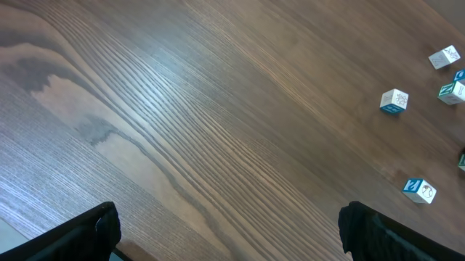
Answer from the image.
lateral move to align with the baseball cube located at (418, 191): Right: 311 millimeters.
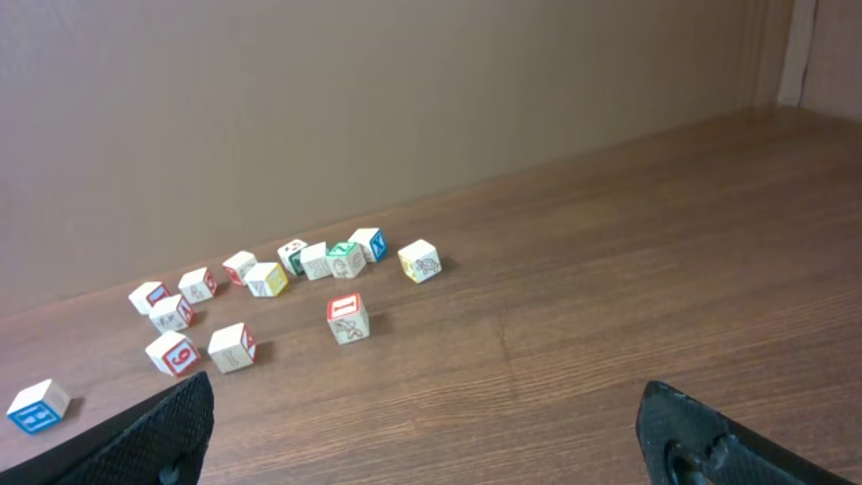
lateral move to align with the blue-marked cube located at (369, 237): Left: 69 millimeters.
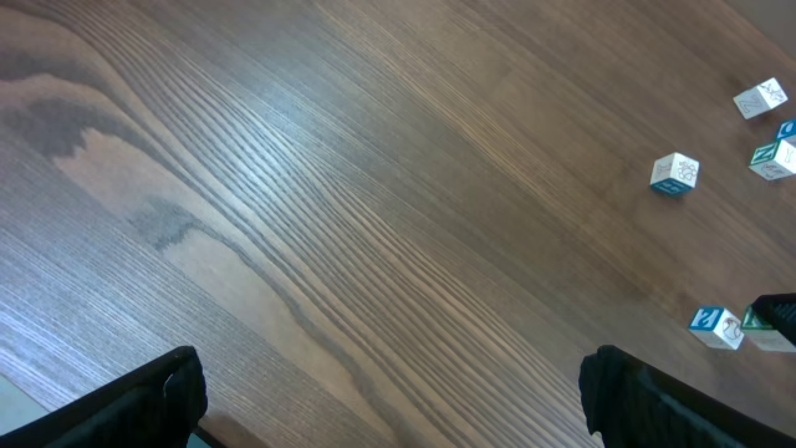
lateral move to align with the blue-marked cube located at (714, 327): Right: 309 millimeters.
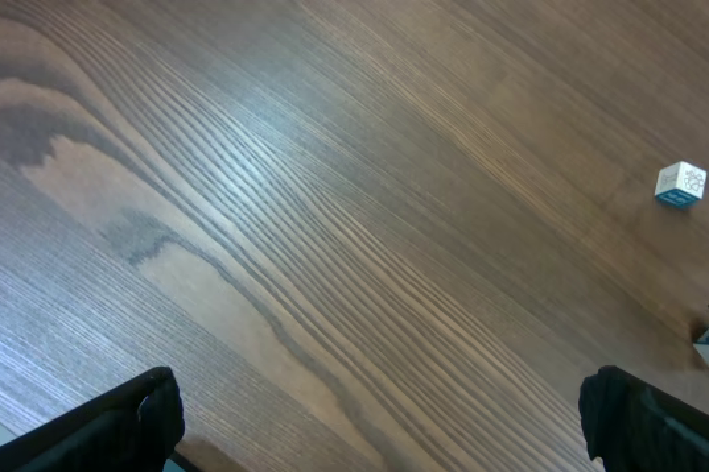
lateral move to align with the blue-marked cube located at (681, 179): Right: 287 millimeters.
